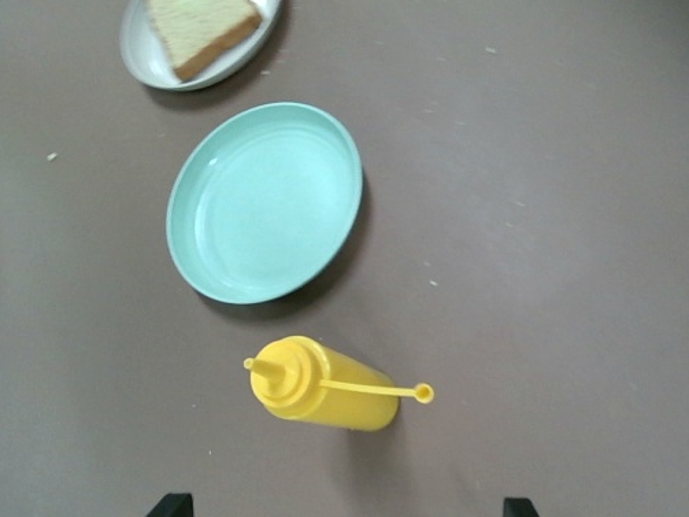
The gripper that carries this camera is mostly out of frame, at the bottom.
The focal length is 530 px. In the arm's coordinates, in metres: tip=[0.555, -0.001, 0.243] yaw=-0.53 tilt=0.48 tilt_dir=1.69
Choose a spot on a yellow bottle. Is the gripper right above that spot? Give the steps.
Yellow bottle: at (304, 381)
Going straight down, the gripper lands at: (472, 479)
Error right in the picture ≈ -0.065 m
Error up in the picture ≈ 0.055 m
Picture right, in the arm's axes = (cos(yaw), sin(yaw)) = (cos(-0.53), sin(-0.53)) = (0.863, -0.506)
Picture up, in the arm's axes = (-sin(yaw), cos(yaw)) = (0.506, 0.863)
Move = error right × picture right + error up × picture up = -0.065 × (0.863, -0.506) + 0.055 × (0.506, 0.863) = (-0.028, 0.080) m
Goal = tip + move = (0.555, -0.001) + (-0.028, 0.080) = (0.527, 0.079) m
Distance to move = √((-0.028)² + 0.080²) = 0.085 m
Lined up (within 0.02 m)? 0.085 ≥ 0.02, so no
